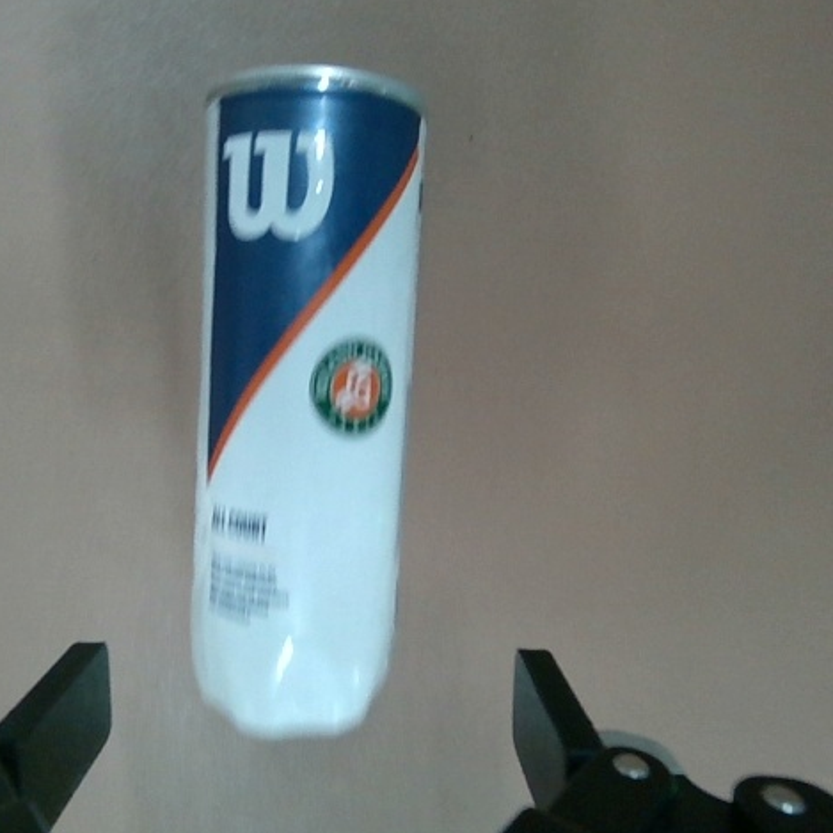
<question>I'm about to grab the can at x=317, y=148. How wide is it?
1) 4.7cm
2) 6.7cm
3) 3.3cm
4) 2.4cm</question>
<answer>2</answer>
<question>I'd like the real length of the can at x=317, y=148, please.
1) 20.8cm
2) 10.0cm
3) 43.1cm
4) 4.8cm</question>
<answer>1</answer>
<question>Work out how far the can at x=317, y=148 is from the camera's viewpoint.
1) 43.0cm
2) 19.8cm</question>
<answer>2</answer>
